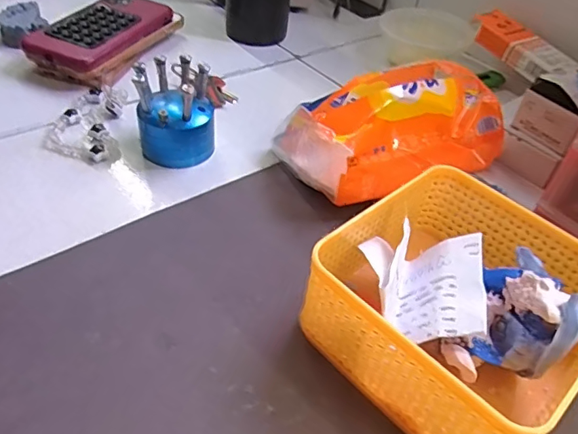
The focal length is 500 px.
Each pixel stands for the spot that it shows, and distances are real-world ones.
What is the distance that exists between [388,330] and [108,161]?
26.6 cm

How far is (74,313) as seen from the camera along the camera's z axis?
28.9 cm

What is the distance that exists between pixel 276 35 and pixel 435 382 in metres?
0.461

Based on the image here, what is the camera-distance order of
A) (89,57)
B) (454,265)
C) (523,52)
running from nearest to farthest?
(454,265)
(89,57)
(523,52)

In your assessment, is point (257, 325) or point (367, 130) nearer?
point (257, 325)

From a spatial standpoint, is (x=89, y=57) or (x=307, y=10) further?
(x=307, y=10)

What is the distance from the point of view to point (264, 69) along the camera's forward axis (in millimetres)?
532

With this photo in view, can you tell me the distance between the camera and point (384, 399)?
0.255m

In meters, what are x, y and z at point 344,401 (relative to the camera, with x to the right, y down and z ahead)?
(0.029, 0.097, 0.264)

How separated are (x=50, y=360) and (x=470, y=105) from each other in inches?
13.87

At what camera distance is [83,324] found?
28.4cm

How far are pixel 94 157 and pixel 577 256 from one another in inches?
13.35

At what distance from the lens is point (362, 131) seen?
1.167 feet

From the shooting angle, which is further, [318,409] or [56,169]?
[56,169]

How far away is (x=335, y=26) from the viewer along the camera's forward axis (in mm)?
636

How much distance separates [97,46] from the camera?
466mm

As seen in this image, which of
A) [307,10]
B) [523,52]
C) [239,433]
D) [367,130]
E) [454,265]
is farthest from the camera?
[307,10]

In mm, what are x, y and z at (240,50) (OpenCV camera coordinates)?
(-54, -182, 553)

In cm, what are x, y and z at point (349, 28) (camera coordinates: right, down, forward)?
(7.7, -23.9, 63.9)

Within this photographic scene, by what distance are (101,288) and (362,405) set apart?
0.547 feet

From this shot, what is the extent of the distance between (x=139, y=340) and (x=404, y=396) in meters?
0.145

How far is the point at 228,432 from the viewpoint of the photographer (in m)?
0.248

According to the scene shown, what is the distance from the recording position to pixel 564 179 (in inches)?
14.74
